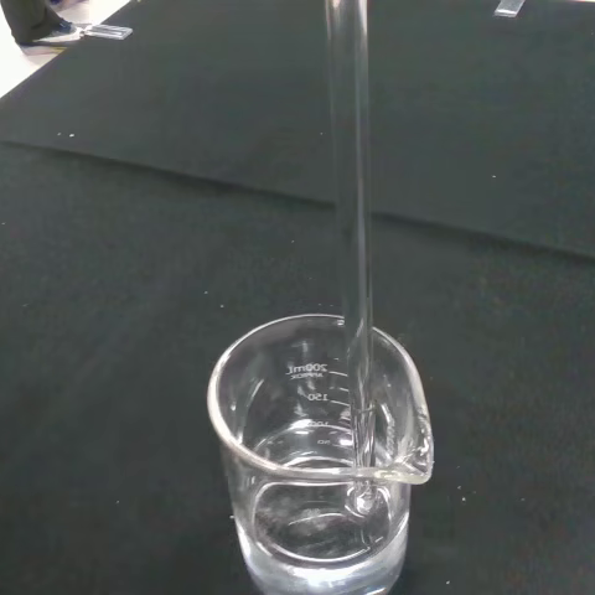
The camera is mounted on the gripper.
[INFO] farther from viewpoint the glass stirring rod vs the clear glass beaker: The glass stirring rod
